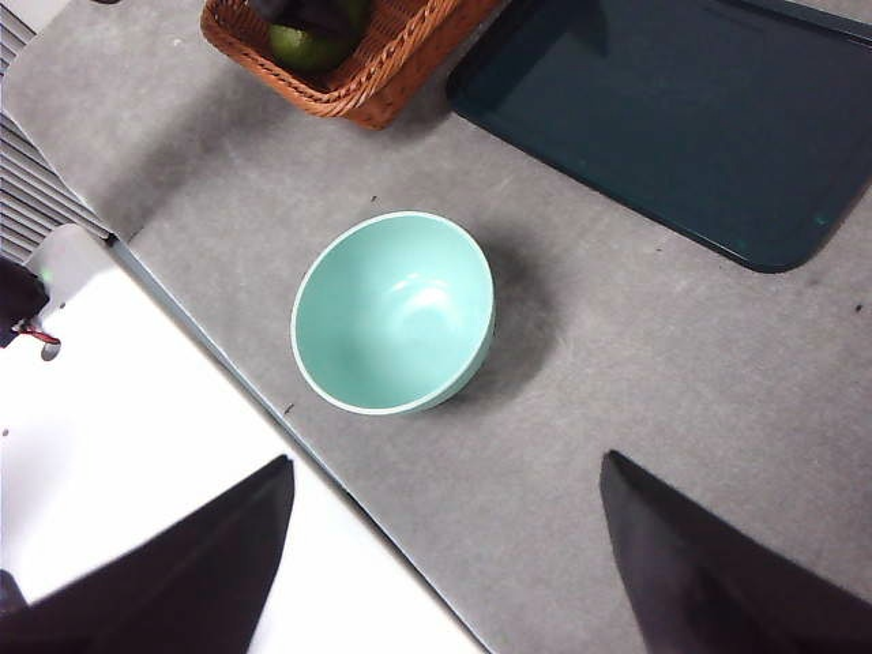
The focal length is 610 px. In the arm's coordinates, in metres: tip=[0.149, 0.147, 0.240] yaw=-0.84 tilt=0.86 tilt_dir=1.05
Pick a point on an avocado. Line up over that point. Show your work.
Avocado: at (311, 48)
Going straight down, the gripper lands at: (596, 558)
Gap right in the picture: about -0.168 m
Gap up in the picture: about 0.356 m
Picture right, in the arm's axes = (cos(yaw), sin(yaw)) = (cos(-0.84), sin(-0.84)) = (0.667, -0.745)
Picture up, in the arm's axes = (-sin(yaw), cos(yaw)) = (0.745, 0.667)
Move = gap right * picture right + gap up * picture up = -0.168 * (0.667, -0.745) + 0.356 * (0.745, 0.667) = (0.153, 0.363) m
New position = tip + move = (0.149, 0.147) + (0.153, 0.363) = (0.302, 0.510) m
Length of the move = sqrt(0.153^2 + 0.363^2) = 0.394 m
Lined up to begin with (within 0.02 m)? 0.394 >= 0.02, so no
